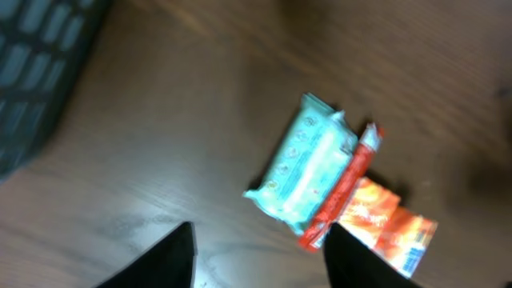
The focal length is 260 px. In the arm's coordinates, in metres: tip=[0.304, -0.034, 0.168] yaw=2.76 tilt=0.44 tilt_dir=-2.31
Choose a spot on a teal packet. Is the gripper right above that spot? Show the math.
Teal packet: pixel (315, 151)
Spot straight below the gripper: (228, 168)
Offset right in the image ≈ 0.085 m
Offset up in the image ≈ 0.020 m
Image right, in the arm's axes = (cos(yaw), sin(yaw)) = (cos(2.76), sin(2.76)) = (-0.928, 0.372)
Image up, in the arm's axes = (-sin(yaw), cos(yaw)) = (-0.372, -0.928)
Move = offset right × image right + offset up × image up = 0.085 × (-0.928, 0.372) + 0.020 × (-0.372, -0.928) = (-0.086, 0.013) m
New position = tip + move = (0.304, -0.034) + (-0.086, 0.013) = (0.218, -0.021) m
Length of the move = √((-0.086)² + 0.013²) = 0.087 m
Lined up (within 0.02 m)? 0.087 ≥ 0.02, so no
